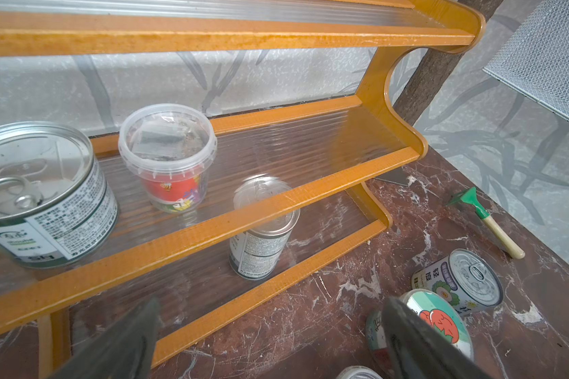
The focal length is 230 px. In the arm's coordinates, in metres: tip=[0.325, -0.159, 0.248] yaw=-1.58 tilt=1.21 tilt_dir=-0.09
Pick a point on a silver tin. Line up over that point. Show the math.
Silver tin: pixel (32, 194)
Going straight down, the gripper lands at: (228, 369)
Error right in the picture ≈ -0.133 m
Error up in the picture ≈ 0.057 m
Picture right, in the arm's axes = (cos(yaw), sin(yaw)) = (cos(-1.58), sin(-1.58)) = (-0.009, -1.000)
Picture up, in the arm's axes = (-sin(yaw), cos(yaw)) = (1.000, -0.009)
Move = error right · picture right + error up · picture up = -0.133 · (-0.009, -1.000) + 0.057 · (1.000, -0.009) = (0.058, 0.132) m
Goal = tip + move = (0.325, -0.159) + (0.058, 0.132) = (0.383, -0.027) m
Length of the move = √(0.058² + 0.132²) = 0.144 m
Already lined up (within 0.02 m)? 0.144 ≥ 0.02, so no
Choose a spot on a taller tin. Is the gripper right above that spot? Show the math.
Taller tin: pixel (261, 233)
Going straight down, the gripper lands at: (228, 369)
Error right in the picture ≈ 0.013 m
Error up in the picture ≈ 0.091 m
Picture right, in the arm's axes = (cos(yaw), sin(yaw)) = (cos(-1.58), sin(-1.58)) = (-0.009, -1.000)
Picture up, in the arm's axes = (-sin(yaw), cos(yaw)) = (1.000, -0.009)
Move = error right · picture right + error up · picture up = 0.013 · (-0.009, -1.000) + 0.091 · (1.000, -0.009) = (0.091, -0.014) m
Goal = tip + move = (0.325, -0.159) + (0.091, -0.014) = (0.416, -0.173) m
Length of the move = √(0.091² + (-0.014)²) = 0.092 m
Lined up (within 0.02 m)? 0.092 ≥ 0.02, so no
